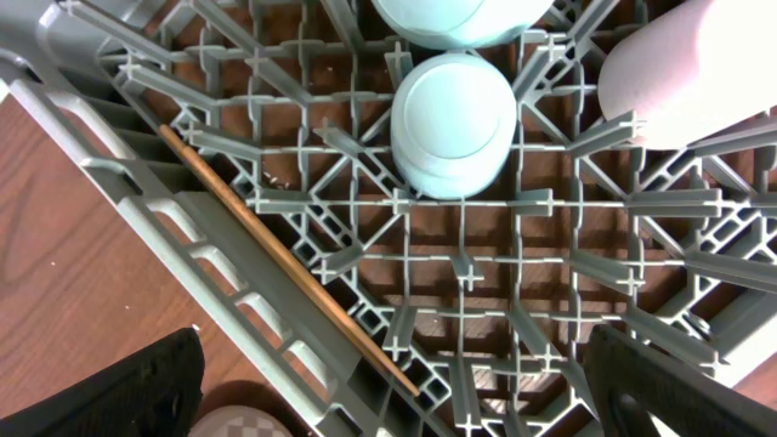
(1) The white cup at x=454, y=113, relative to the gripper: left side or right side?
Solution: right
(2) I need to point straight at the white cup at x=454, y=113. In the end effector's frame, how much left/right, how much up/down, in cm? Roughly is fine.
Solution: right 3 centimetres, then up 4 centimetres
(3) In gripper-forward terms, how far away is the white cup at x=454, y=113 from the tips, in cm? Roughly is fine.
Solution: 11 centimetres
